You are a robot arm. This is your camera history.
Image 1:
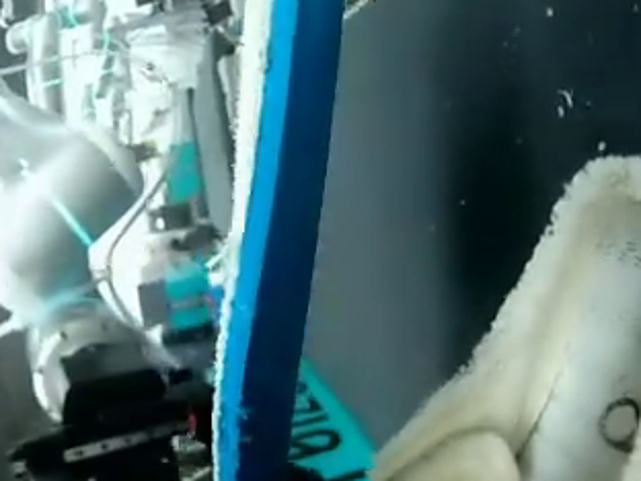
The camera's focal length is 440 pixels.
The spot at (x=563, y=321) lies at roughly 14.8 cm from the camera.
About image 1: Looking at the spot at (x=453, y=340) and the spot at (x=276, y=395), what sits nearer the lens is the spot at (x=276, y=395).
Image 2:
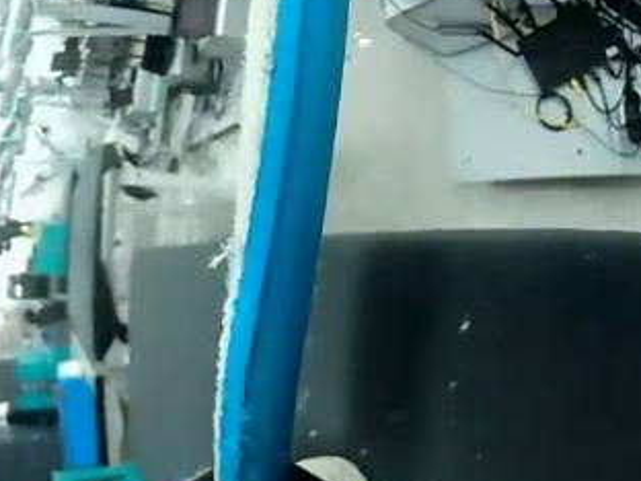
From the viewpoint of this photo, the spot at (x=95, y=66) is 331.1 cm away.
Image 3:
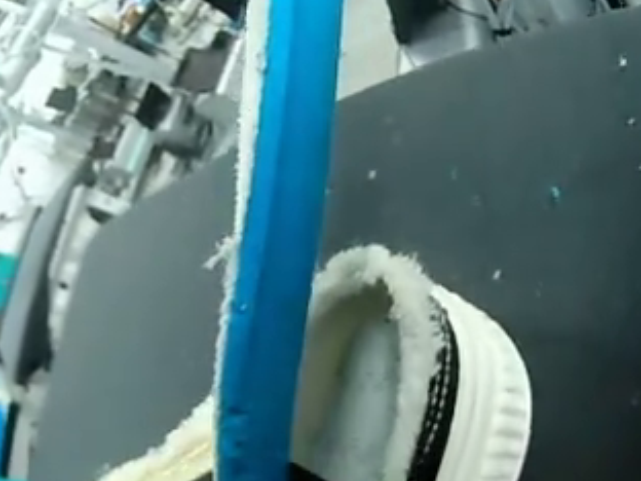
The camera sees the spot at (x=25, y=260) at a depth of 164.7 cm.
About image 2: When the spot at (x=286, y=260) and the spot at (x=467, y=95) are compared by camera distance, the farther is the spot at (x=467, y=95).
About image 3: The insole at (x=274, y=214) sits 6.1 cm from the camera.
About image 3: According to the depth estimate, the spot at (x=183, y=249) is 32.4 cm from the camera.
